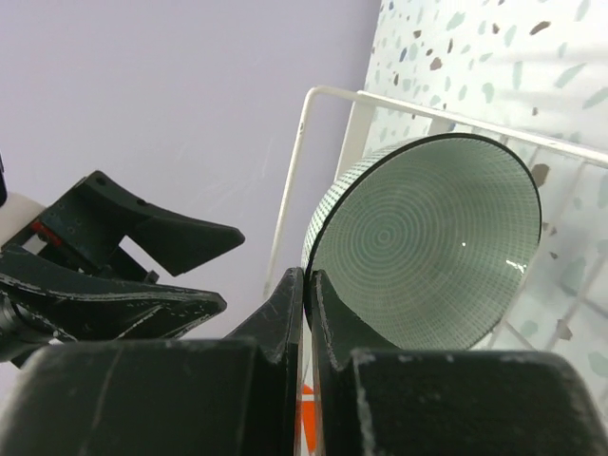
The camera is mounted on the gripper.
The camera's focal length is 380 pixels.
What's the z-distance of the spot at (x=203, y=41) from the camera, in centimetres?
Approximately 49.5 centimetres.
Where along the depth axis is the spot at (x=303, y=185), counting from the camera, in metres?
Approximately 0.586 metres.
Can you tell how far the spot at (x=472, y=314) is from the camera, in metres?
Approximately 0.179 metres.
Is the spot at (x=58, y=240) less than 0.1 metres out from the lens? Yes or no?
No.
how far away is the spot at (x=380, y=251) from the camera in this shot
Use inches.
Approximately 6.9 inches.
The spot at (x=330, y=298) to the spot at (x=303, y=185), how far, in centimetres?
Approximately 48.5 centimetres.
